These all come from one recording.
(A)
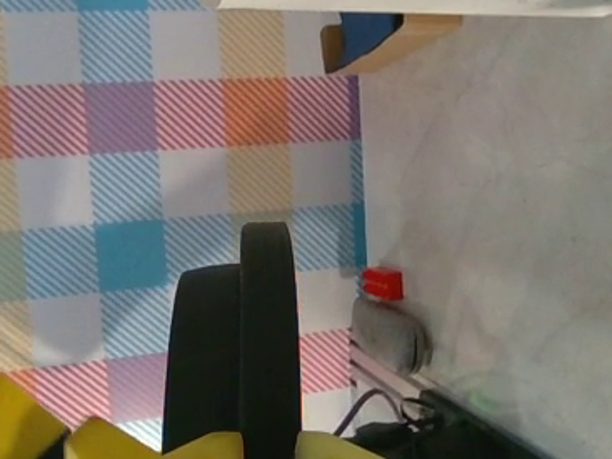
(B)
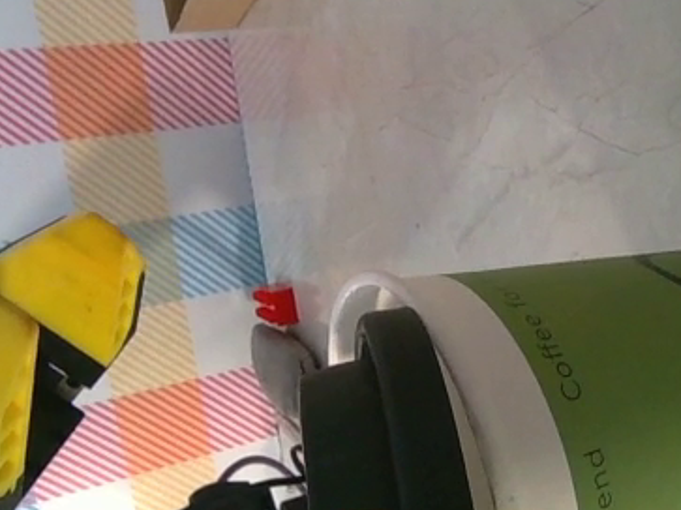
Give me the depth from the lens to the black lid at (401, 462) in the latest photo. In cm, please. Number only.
10.7
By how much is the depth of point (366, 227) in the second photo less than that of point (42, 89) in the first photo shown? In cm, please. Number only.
31.2
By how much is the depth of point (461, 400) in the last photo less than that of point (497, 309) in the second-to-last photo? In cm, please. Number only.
47.2
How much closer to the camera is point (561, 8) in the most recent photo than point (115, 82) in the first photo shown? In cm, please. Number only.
55.4
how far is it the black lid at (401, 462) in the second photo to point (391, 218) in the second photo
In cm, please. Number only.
32.0
